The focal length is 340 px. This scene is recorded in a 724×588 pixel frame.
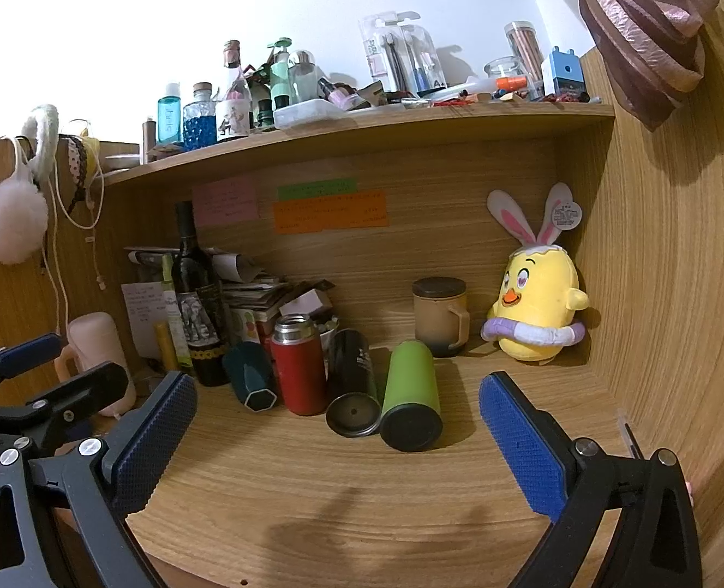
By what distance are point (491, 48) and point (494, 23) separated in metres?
0.06

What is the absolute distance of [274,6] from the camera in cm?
48.0

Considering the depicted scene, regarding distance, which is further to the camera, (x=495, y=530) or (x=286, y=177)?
(x=286, y=177)

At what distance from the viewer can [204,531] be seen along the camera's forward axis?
228 millimetres

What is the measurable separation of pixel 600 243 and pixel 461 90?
0.28m

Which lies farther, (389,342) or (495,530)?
(389,342)

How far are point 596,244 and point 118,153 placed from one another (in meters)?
0.82

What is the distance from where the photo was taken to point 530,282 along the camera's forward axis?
1.450ft

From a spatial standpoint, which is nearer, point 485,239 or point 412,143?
point 412,143

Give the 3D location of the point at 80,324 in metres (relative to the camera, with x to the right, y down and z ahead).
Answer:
(-0.394, 0.048, 0.350)

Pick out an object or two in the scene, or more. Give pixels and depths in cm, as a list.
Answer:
- black tumbler [352,383]: 38.6 cm
- green tumbler [411,388]: 35.7 cm
- red flask [298,366]: 39.7 cm
- dark teal cup [250,376]: 42.8 cm
- beige lidded mug [441,315]: 51.3 cm
- pink cup [97,350]: 36.2 cm

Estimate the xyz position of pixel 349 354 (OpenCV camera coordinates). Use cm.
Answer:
(-1.6, 8.3, 45.5)

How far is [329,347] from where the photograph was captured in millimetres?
542

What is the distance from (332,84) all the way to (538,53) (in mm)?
348

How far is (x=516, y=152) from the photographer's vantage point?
504mm

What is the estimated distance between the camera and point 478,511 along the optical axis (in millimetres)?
243

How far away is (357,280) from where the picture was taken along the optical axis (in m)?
0.62

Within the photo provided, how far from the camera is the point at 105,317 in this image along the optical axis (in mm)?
384
